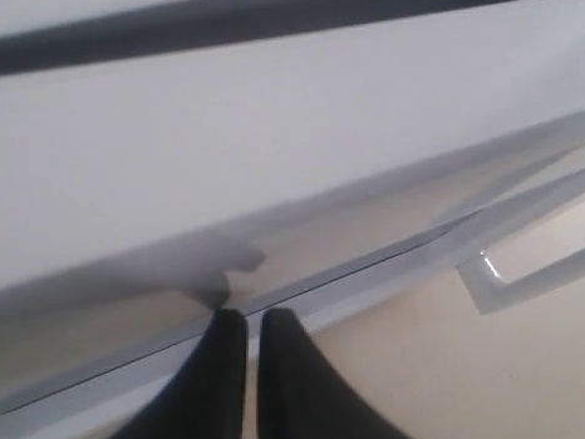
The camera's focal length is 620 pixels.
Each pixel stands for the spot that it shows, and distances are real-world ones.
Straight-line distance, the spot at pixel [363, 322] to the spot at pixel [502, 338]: 102 mm.
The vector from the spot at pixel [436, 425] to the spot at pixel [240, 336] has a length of 294 mm.
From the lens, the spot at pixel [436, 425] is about 368 mm away.
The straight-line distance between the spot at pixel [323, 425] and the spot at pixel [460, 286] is 361 mm.
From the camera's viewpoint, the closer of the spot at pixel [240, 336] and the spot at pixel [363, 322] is the spot at pixel [240, 336].
